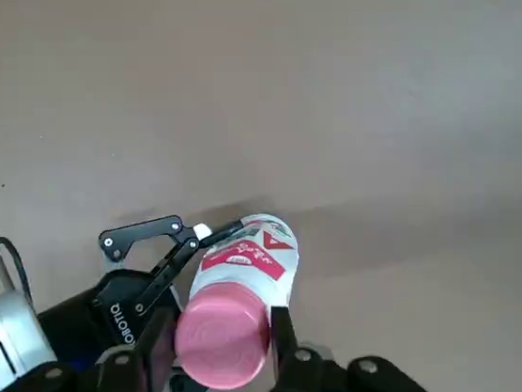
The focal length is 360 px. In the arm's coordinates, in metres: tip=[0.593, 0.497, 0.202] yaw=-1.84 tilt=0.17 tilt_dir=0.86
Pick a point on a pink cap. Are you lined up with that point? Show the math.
Pink cap: pixel (222, 336)
Spot straight below the gripper: (224, 320)
Error right in the image ~ 0.002 m
Error up in the image ~ 0.000 m
Image right, in the arm's axes = (cos(yaw), sin(yaw)) = (cos(-1.84), sin(-1.84)) = (-0.266, -0.964)
Image up, in the arm's axes = (-sin(yaw), cos(yaw)) = (0.964, -0.266)
Move = error right * image right + error up * image up = 0.002 * (-0.266, -0.964) + 0.000 * (0.964, -0.266) = (-0.001, -0.002) m
Goal = tip + move = (0.593, 0.497) + (-0.001, -0.002) = (0.592, 0.495) m
Distance to move = sqrt((-0.001)**2 + (-0.002)**2) = 0.002 m
Lined up (within 0.02 m)? 0.002 < 0.02, so yes
